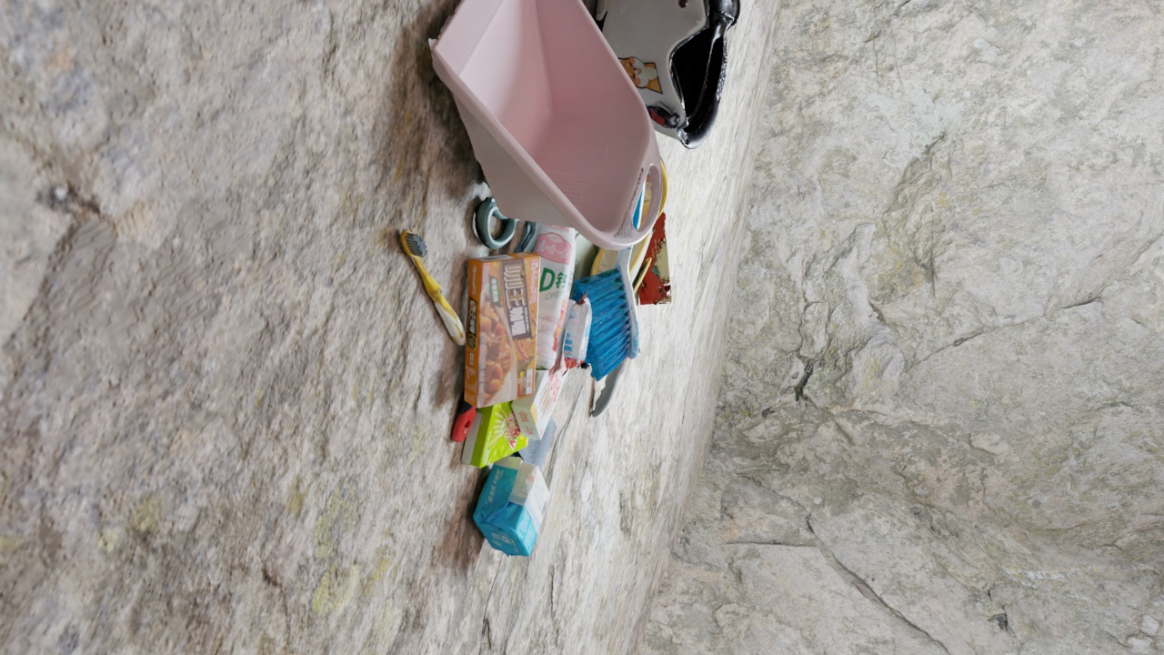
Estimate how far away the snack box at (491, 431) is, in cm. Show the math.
Edge pixels: (461, 462), (522, 434)
True size parallel to the image plane: about 7.9 cm
Size in pixels = sqrt((522 - 461)^2 + (462 - 434)^2) = 67 px
Focal length: about 830 px
Depth = focal length * true size / size in pixels = 830 * 7.9 / 67 = 97.9 cm
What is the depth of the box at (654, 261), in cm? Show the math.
Edge pixels: (660, 214), (666, 303)
True size parallel to the image plane: about 14.1 cm
Size in pixels = sqrt((666 - 660)^2 + (303 - 214)^2) = 89 px
Depth = focal length * true size / size in pixels = 830 * 14.1 / 89 = 131.5 cm
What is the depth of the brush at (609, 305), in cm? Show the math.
Edge pixels: (629, 247), (596, 378)
True size parallel to the image plane: about 17.1 cm
Size in pixels = sqrt((629 - 596)^2 + (378 - 247)^2) = 135 px
Depth = focal length * true size / size in pixels = 830 * 17.1 / 135 = 105.1 cm
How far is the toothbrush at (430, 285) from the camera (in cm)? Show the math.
Edge pixels: (403, 229), (464, 343)
True size parallel to the image plane: about 11.7 cm
Size in pixels = sqrt((464 - 403)^2 + (343 - 229)^2) = 129 px
Depth = focal length * true size / size in pixels = 830 * 11.7 / 129 = 75.3 cm
